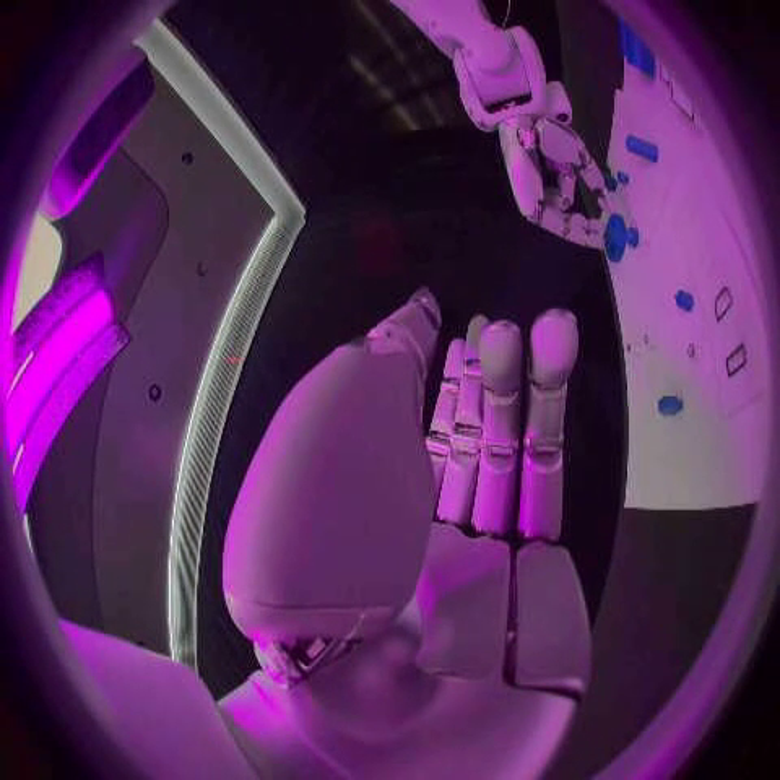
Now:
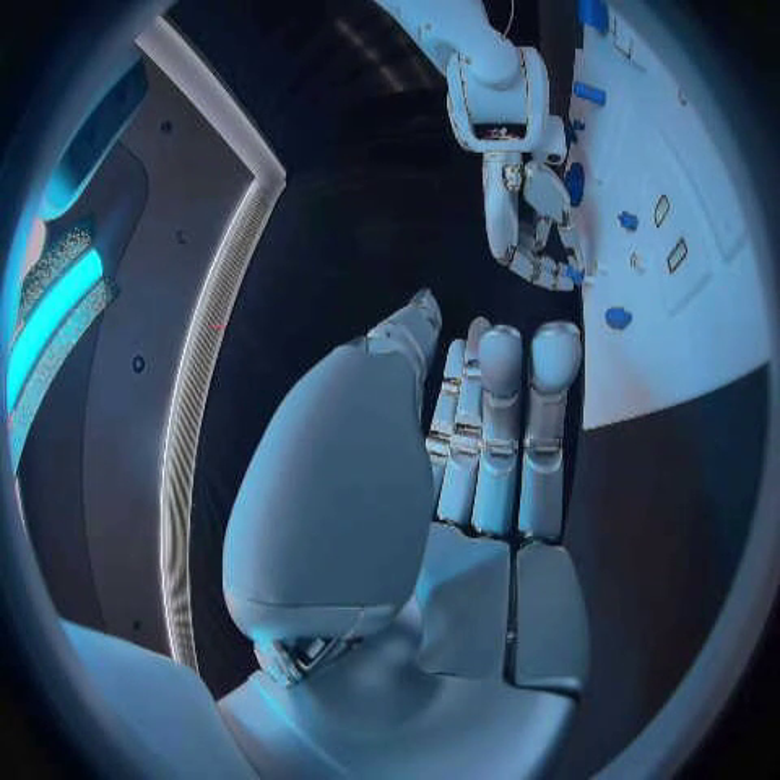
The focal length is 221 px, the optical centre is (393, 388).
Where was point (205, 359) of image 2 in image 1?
[222, 393]
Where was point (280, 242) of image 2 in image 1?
[299, 281]
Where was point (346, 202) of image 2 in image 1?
[366, 243]
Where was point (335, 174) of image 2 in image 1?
[354, 213]
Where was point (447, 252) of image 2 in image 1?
[471, 298]
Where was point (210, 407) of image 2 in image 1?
[225, 440]
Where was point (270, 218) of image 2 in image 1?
[289, 255]
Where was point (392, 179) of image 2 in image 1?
[412, 220]
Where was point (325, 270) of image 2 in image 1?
[346, 313]
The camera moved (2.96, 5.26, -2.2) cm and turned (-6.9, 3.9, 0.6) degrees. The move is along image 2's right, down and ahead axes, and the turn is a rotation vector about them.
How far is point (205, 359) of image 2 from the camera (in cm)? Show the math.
Same point in image 1: (222, 393)
Lens distortion: too large to triangulate
Depth by eye ≈ 121.0 cm
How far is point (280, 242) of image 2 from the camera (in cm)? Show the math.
Same point in image 1: (299, 281)
Lens distortion: too large to triangulate
Depth by eye ≈ 121.6 cm
